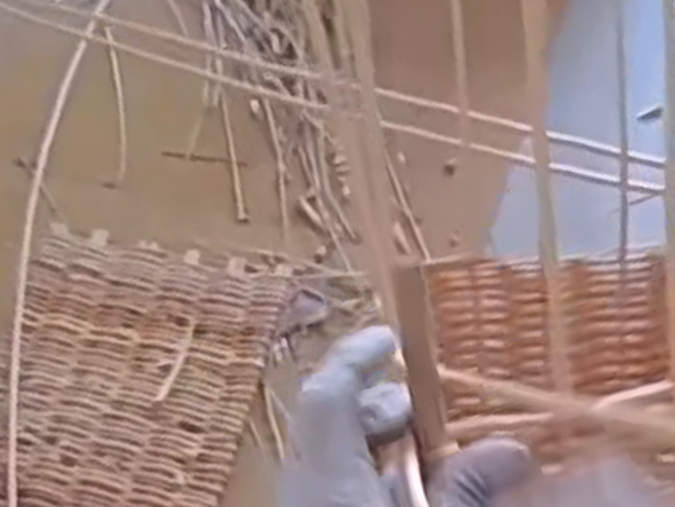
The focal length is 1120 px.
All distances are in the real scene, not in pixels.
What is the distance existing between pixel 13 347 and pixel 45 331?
3.3cm

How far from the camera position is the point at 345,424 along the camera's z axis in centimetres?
41.9

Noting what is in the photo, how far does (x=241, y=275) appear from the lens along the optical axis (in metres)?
1.11

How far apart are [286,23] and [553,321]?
63.9cm

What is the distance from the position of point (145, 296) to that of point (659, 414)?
71.6 centimetres

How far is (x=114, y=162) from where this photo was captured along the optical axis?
3.958ft

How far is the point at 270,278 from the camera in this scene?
109.9cm

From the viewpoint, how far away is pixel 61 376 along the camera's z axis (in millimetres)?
1052

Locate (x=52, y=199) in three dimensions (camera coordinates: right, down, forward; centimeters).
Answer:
(-28.8, -5.2, 117.5)

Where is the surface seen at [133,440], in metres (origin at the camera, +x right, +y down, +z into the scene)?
(-0.182, 0.168, 1.013)

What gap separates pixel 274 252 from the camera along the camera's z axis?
1.12 meters

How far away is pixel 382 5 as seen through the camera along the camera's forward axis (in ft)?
4.26

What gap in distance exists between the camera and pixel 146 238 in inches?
45.03

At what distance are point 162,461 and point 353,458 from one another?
61.8 cm

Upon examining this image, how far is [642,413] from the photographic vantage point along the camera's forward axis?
0.46 m

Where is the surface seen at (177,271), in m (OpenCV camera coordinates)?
(-0.155, 0.020, 1.115)
